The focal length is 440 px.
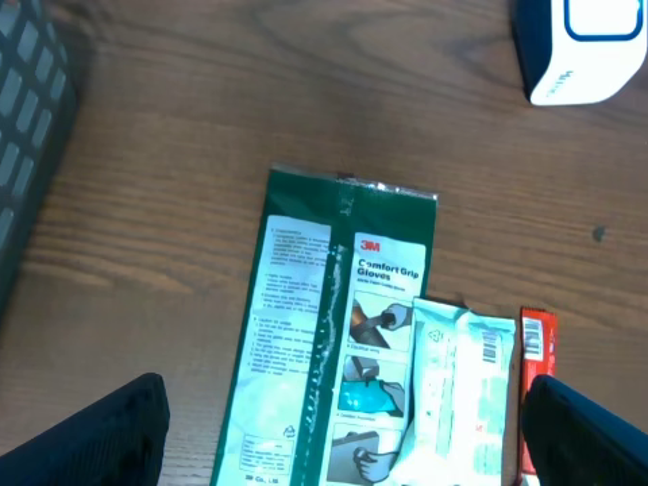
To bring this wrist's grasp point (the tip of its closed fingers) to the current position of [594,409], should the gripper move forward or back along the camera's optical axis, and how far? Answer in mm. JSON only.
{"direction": "back", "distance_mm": 24}

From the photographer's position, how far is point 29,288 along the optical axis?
32.6cm

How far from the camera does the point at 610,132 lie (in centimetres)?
40.2

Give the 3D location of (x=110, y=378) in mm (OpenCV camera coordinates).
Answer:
(-152, 97, 317)

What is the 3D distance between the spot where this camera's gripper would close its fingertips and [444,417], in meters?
0.240

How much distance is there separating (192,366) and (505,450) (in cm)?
24.4

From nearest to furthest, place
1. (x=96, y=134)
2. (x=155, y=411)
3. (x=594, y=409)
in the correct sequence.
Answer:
1. (x=594, y=409)
2. (x=155, y=411)
3. (x=96, y=134)

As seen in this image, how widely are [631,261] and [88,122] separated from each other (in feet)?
1.558

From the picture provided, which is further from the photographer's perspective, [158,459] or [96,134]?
[96,134]

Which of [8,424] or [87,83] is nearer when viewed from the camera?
[8,424]

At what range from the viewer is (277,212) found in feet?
1.146

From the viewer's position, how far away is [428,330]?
1.058ft

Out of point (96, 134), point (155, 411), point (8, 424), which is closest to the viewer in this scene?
point (155, 411)

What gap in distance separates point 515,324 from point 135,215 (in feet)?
1.028

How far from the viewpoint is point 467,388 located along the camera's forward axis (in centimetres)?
31.1

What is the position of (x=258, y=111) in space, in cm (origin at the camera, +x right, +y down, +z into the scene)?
(-5.5, -11.2, 37.5)

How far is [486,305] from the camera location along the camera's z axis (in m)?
0.352

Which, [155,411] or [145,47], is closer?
[155,411]

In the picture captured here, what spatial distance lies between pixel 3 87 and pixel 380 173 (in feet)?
0.848

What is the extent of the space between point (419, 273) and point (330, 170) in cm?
11.2

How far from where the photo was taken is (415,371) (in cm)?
31.6

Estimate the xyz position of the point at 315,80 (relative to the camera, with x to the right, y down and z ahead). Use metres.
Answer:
(-0.007, -0.143, 0.387)

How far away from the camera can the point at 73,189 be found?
13.61 inches

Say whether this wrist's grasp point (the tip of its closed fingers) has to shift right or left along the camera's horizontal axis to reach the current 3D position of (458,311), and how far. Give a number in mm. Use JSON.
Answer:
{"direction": "right", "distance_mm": 102}

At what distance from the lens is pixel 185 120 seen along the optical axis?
36.7cm

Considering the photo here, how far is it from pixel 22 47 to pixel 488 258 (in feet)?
1.156

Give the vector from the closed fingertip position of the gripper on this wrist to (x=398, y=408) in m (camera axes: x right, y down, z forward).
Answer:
(0.052, 0.086, 0.220)
